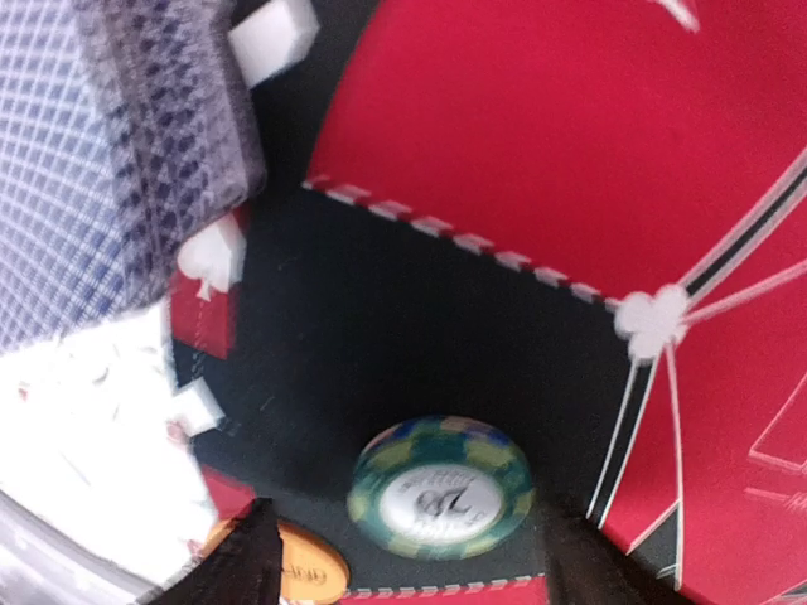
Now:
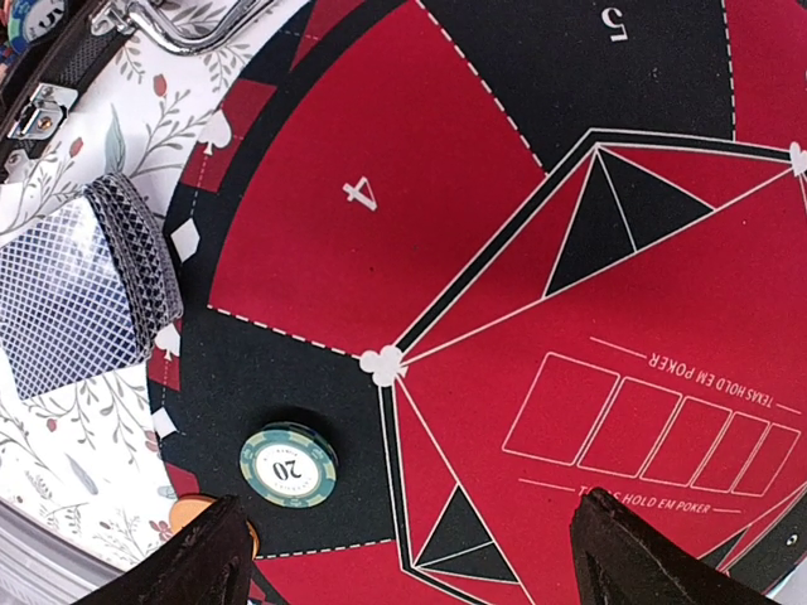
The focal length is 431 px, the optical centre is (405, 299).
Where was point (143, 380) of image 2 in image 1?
[155, 335]
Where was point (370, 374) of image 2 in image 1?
[625, 341]
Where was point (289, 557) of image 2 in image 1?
[392, 593]
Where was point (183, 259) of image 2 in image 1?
[255, 80]
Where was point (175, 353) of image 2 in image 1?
[221, 286]
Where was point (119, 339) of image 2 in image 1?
[86, 259]
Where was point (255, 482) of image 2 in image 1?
[371, 524]
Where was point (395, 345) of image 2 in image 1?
[681, 285]
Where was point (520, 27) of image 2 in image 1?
out of view
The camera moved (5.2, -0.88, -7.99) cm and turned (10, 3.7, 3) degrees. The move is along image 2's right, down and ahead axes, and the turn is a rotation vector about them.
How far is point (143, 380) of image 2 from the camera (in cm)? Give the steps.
Same point in image 1: (155, 335)
Lens distortion: too large to triangulate
Estimated depth ~ 16.2 cm
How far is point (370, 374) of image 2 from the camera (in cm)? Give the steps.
Same point in image 1: (625, 341)
Lens distortion: too large to triangulate
Estimated depth ~ 15.7 cm
